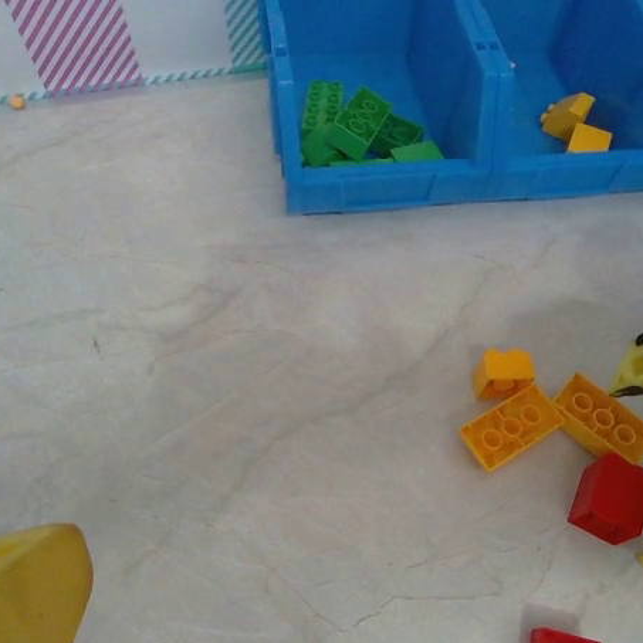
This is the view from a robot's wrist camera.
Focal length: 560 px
What width must the gripper clear to close on the green lego at (359, 121)?

roughly 1.3 inches

To pick up the yellow-orange studded plastic brick at (504, 432), how wide is it across?

roughly 1.2 inches

How far does the camera sit from the red block at (612, 503)?

roughly 12.6 inches

How far away does the yellow-orange studded plastic brick at (504, 432) sit from the point where this was shot?

roughly 13.7 inches

